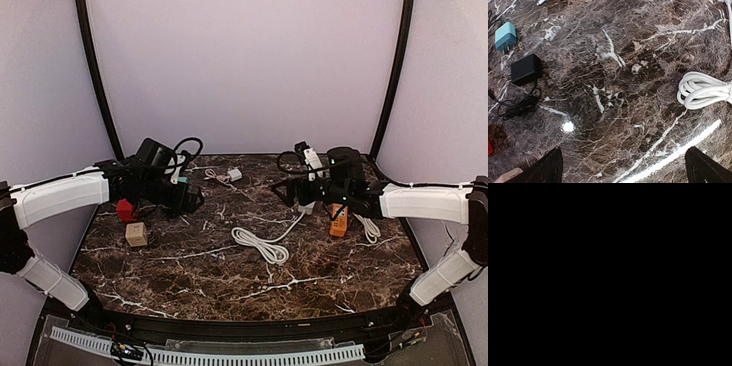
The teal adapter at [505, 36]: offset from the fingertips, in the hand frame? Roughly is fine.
8 inches left, 3 inches up and 6 inches forward to get there.

